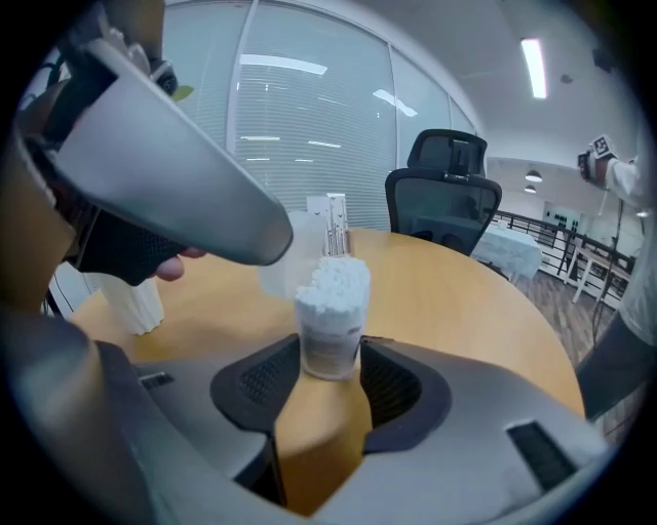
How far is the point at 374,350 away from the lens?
0.08m

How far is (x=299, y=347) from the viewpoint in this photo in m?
0.10

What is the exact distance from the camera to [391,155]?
98.9cm

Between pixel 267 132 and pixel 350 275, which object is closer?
pixel 350 275

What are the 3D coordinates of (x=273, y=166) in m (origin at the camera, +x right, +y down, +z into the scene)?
(-0.275, -0.469, 0.689)

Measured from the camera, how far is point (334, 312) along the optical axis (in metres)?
0.09

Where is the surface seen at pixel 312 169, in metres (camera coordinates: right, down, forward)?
(-0.086, -0.498, 0.784)

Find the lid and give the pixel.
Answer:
(274,270)

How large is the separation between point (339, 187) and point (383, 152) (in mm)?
473

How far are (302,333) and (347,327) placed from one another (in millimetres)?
32

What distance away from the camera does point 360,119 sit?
794 mm

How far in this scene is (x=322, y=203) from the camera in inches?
12.15

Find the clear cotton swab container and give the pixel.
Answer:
(332, 318)

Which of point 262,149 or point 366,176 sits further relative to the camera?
point 366,176

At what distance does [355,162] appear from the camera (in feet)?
2.90

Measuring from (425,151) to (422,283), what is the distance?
565 millimetres

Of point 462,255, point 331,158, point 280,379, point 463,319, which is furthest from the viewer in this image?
point 331,158

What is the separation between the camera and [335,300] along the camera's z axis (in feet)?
0.29

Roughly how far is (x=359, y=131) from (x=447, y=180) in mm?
690
